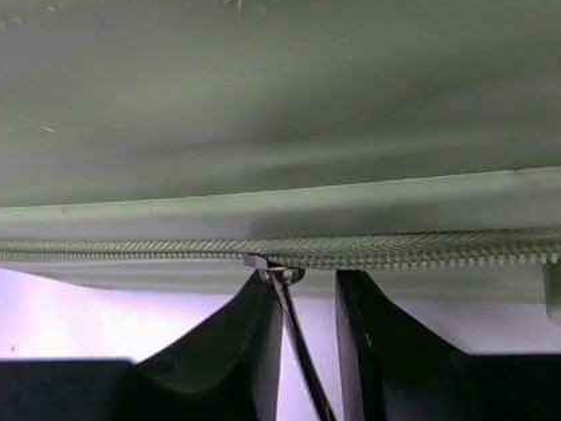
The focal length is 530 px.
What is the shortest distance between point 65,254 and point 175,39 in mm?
105

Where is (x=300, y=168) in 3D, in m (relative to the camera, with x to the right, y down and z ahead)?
(0.004, -0.008, 0.098)

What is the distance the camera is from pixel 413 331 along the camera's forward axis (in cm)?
9.1

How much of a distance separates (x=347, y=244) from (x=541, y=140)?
47mm

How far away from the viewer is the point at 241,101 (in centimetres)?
8.2

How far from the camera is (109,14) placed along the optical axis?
70 mm

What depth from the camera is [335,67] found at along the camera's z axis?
70 mm

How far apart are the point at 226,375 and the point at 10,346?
1.043 ft

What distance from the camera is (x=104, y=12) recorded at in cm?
7.0

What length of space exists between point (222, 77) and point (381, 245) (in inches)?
1.89

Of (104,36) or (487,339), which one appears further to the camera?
(487,339)

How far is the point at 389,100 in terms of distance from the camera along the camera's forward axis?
7.4 cm

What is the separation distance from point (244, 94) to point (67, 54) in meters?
0.03

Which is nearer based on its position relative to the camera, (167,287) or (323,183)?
(323,183)

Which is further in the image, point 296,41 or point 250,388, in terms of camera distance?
point 250,388

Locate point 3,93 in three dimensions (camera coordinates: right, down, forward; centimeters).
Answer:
(-4.9, -2.1, 9.5)

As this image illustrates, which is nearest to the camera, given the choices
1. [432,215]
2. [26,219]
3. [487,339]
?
[432,215]

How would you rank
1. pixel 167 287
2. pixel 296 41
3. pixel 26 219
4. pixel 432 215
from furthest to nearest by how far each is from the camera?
pixel 167 287
pixel 26 219
pixel 432 215
pixel 296 41

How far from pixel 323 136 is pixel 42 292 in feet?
1.01

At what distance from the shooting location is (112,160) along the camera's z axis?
11.1 centimetres

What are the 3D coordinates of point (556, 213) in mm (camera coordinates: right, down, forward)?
(45, 0, 83)

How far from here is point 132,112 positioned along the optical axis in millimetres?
92

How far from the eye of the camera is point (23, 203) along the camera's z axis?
0.486 ft
